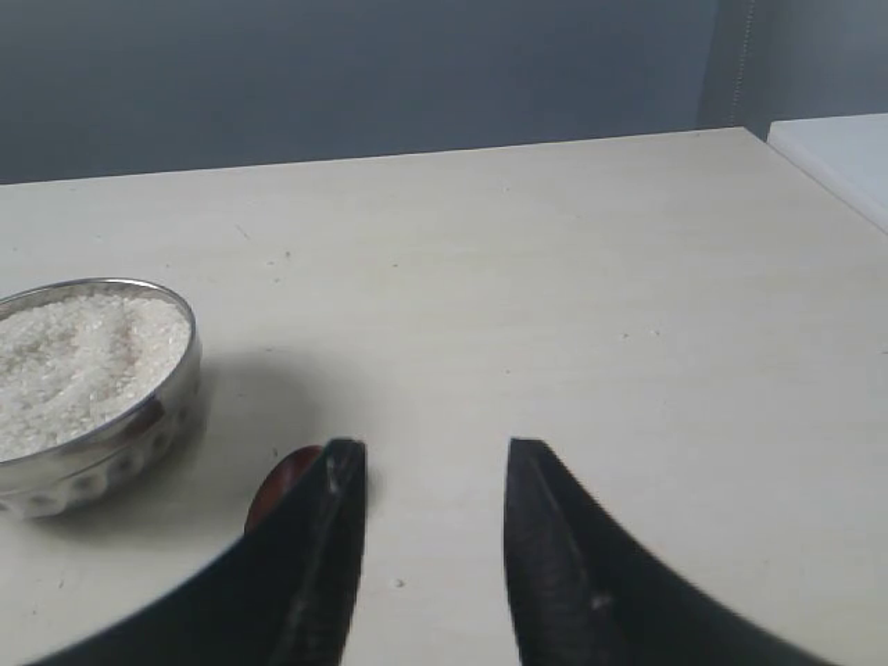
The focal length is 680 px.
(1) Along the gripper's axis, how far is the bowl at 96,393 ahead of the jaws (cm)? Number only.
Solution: 18.7
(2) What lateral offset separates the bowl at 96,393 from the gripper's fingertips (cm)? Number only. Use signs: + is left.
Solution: +15.8
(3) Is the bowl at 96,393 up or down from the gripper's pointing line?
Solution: down
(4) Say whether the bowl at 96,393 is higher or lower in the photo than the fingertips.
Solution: higher
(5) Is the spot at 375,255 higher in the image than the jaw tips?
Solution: yes
